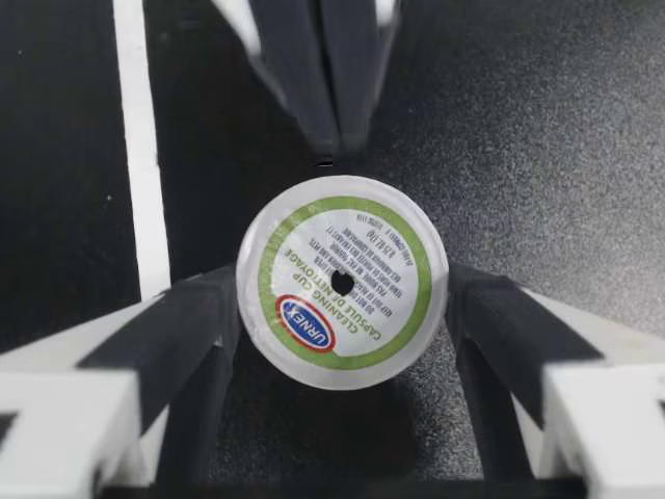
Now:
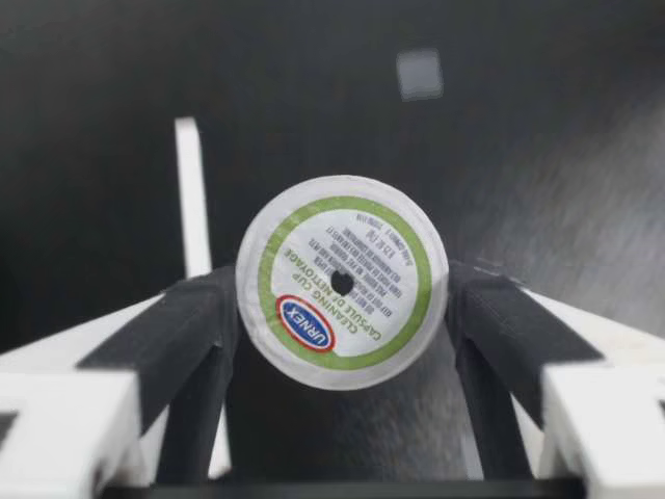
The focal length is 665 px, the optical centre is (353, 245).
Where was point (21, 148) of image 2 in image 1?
out of view
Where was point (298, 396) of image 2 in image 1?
hidden
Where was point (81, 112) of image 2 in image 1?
out of view
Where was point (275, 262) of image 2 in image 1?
moved
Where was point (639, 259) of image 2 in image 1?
out of view
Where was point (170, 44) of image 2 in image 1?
out of view
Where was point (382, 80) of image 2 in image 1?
out of view
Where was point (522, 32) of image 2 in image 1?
out of view
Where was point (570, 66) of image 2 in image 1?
out of view
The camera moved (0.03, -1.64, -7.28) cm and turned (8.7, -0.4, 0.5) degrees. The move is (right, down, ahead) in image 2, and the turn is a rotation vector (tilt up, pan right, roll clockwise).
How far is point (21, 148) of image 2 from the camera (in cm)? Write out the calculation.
Match in image 1: out of view, so can't triangulate
Depth by eye ≈ 27.9 cm
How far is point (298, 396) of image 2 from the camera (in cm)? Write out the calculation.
Match in image 1: hidden, so can't triangulate
Depth by eye ≈ 25.5 cm
